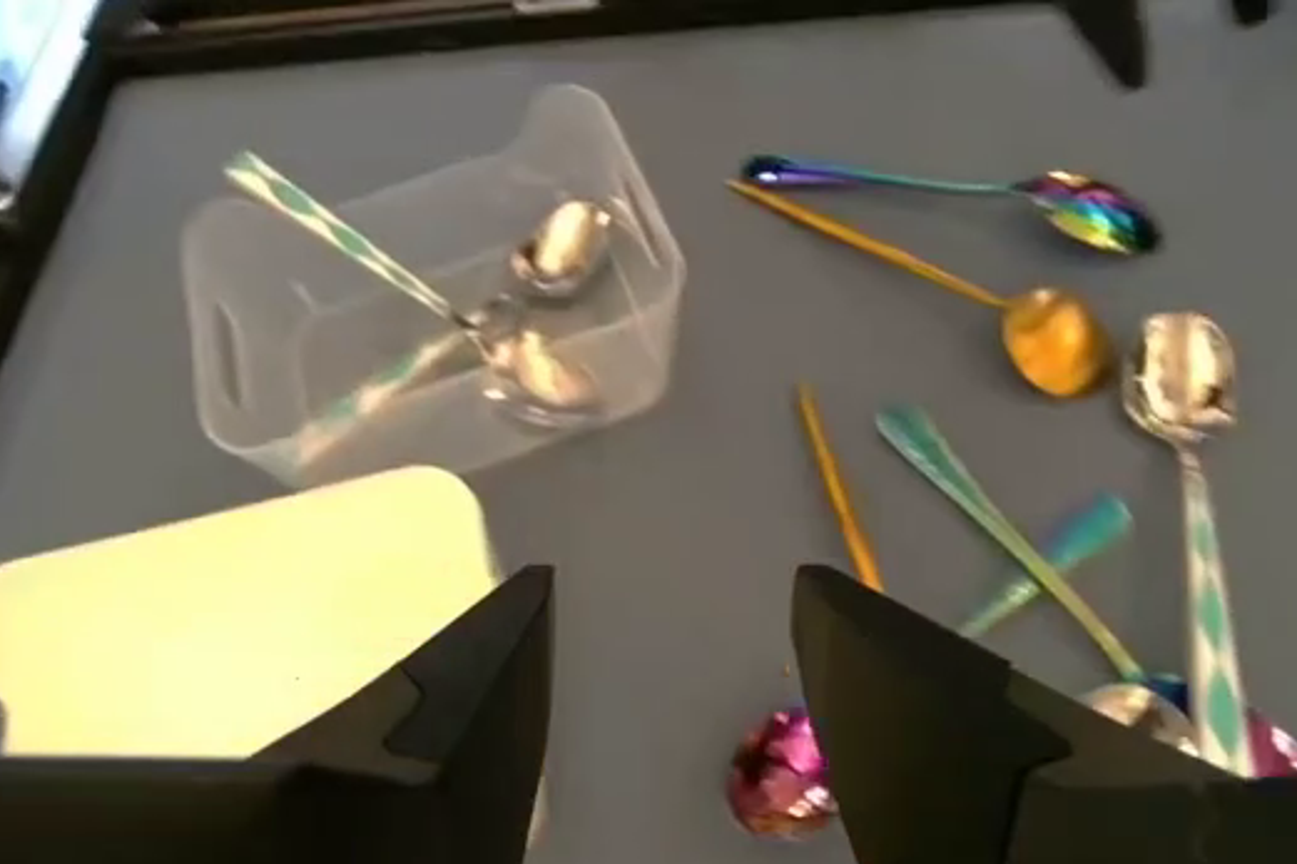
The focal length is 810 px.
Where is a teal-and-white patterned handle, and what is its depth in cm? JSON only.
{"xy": [250, 173], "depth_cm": 36.8}
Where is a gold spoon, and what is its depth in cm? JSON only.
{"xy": [1051, 332], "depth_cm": 35.7}
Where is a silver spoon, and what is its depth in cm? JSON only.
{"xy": [1178, 382], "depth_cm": 33.5}
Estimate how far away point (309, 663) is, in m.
0.338
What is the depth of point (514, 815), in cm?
8.1
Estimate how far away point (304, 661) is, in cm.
33.8
